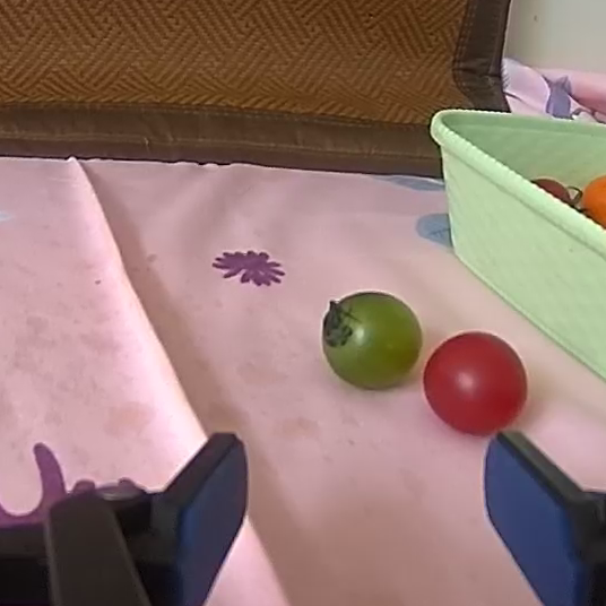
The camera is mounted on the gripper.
If I poke the left side of the green tomato near (x=366, y=334), as seen in the image, does it move closer to the red tomato near (x=473, y=379)?
yes
If I poke the red tomato near (x=473, y=379) on its left side, will it slide toward the centre of the photo?
no
